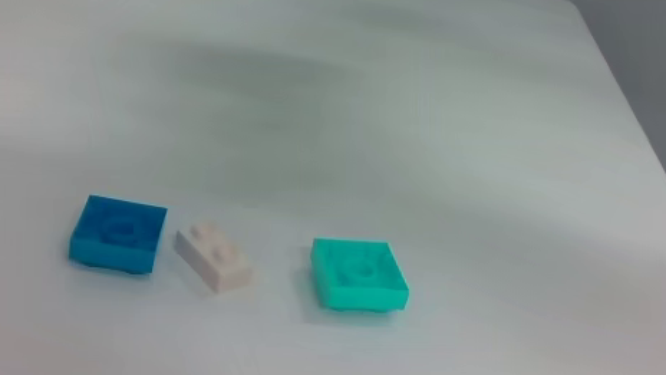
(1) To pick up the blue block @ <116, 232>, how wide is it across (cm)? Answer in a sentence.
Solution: The blue block @ <116, 232> has a width of 3.1 centimeters.
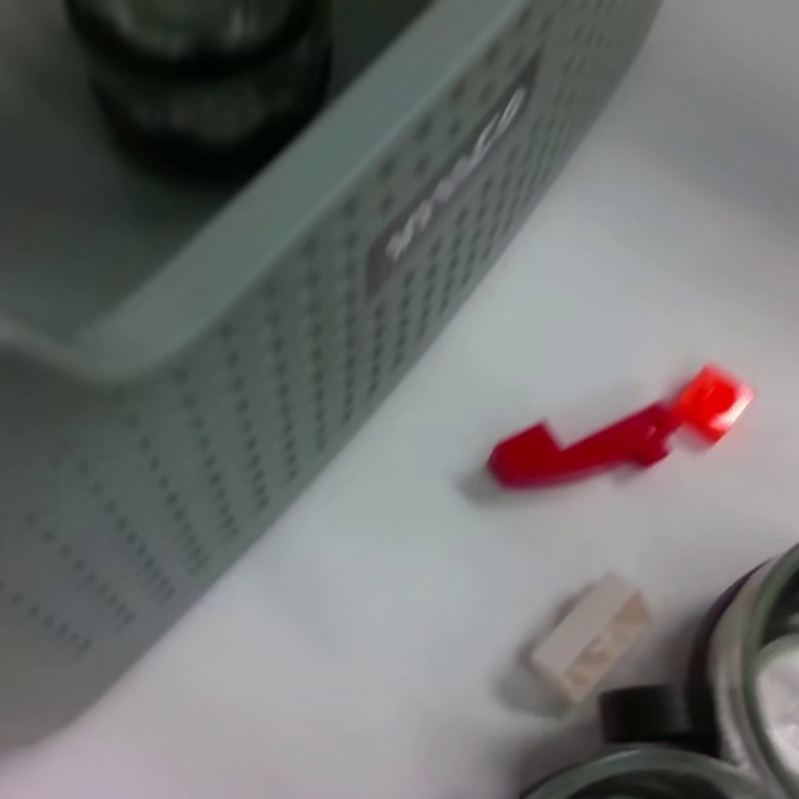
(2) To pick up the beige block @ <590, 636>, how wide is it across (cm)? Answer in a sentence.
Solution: The beige block @ <590, 636> has a width of 1.7 centimeters.
